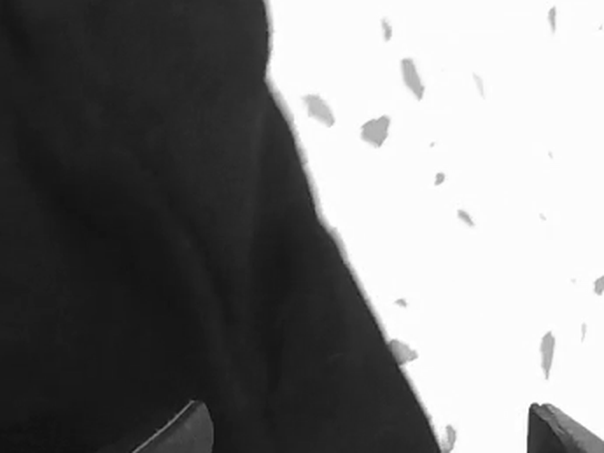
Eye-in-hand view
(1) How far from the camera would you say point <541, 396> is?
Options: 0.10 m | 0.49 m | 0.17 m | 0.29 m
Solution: 0.29 m
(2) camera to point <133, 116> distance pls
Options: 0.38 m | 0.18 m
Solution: 0.18 m
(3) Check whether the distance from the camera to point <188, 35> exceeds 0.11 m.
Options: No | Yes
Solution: Yes
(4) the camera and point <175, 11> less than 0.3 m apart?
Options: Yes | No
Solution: Yes
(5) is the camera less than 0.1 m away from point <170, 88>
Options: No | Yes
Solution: No
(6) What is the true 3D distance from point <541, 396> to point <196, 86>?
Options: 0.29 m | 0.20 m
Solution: 0.20 m
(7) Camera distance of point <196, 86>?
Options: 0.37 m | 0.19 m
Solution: 0.19 m
